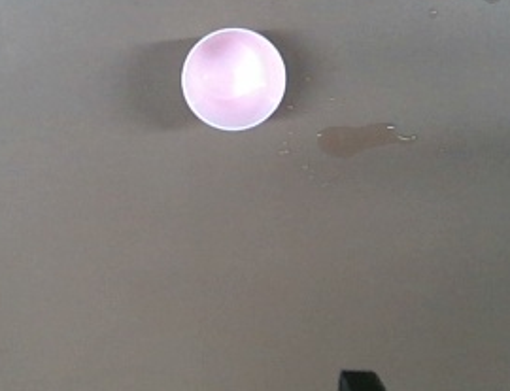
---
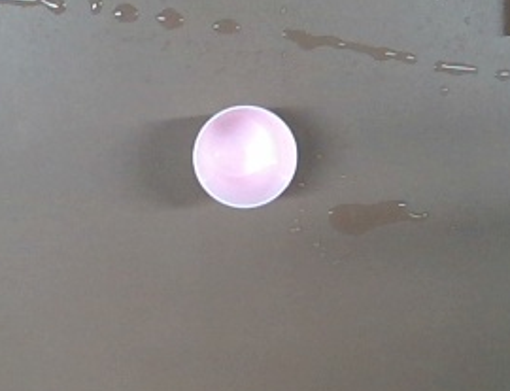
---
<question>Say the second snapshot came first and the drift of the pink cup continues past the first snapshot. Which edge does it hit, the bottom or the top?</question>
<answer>the top</answer>
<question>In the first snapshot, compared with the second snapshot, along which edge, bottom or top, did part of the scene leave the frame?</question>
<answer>top</answer>
